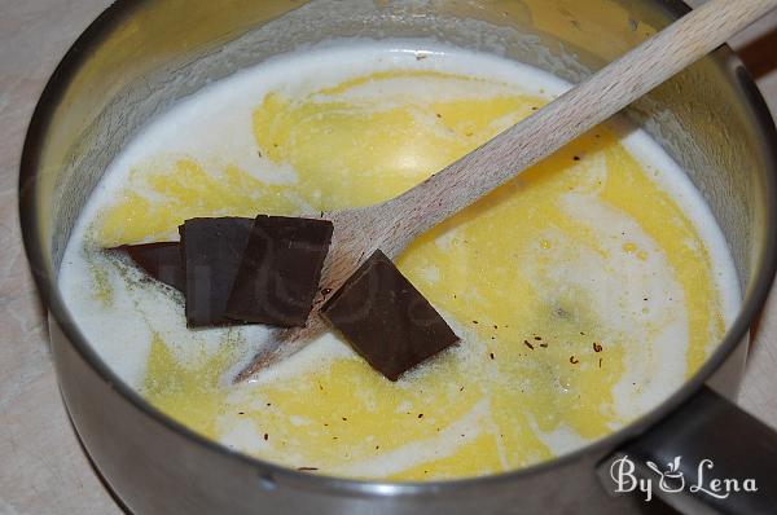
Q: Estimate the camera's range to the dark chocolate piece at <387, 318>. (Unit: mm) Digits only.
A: 434
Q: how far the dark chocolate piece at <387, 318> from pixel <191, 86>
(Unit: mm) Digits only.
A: 120
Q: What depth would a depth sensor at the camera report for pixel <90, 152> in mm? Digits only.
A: 474
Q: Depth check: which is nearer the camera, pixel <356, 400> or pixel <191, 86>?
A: pixel <356, 400>
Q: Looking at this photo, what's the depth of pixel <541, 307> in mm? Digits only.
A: 461
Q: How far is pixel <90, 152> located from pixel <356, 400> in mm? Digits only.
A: 105
